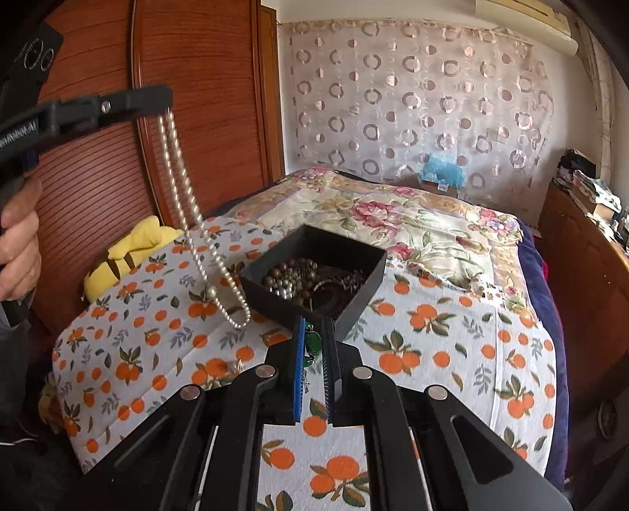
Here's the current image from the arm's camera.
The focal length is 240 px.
<question>Does the surface at (211, 210) lie beyond 20 inches of the camera? Yes or no?</question>
<answer>yes</answer>
<question>hey which is further back, the surface at (383, 170) or the surface at (481, 221)</question>
<answer>the surface at (383, 170)</answer>
<question>Which sits in front relative to the camera, the surface at (351, 285) or the surface at (184, 100)?</question>
<answer>the surface at (351, 285)</answer>
<question>Which is farther from the spot the photo was taken from, the surface at (484, 172) or the surface at (274, 214)?</question>
<answer>the surface at (484, 172)</answer>
